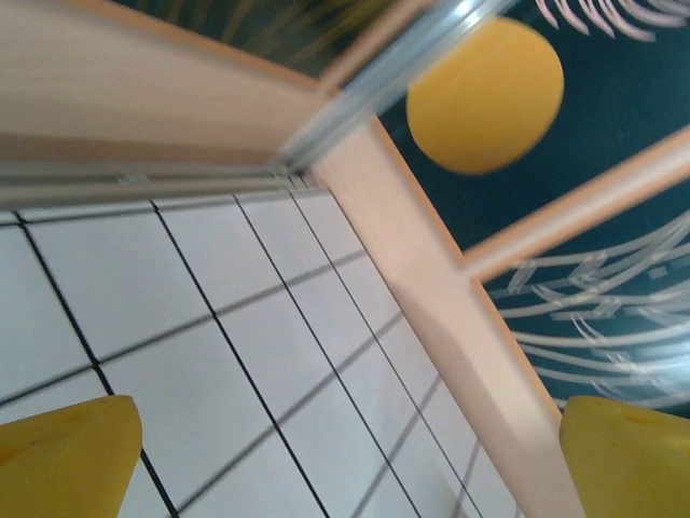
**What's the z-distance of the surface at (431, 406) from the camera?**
About 0.526 metres from the camera.

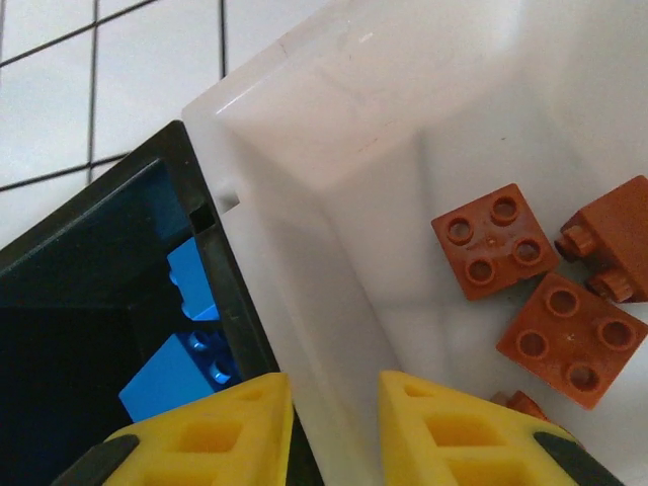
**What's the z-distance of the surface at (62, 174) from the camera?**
About 0.256 metres from the camera.

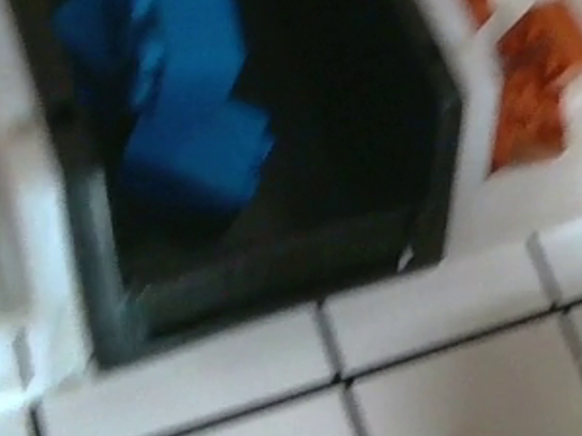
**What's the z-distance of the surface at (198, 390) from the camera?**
About 0.253 metres from the camera.

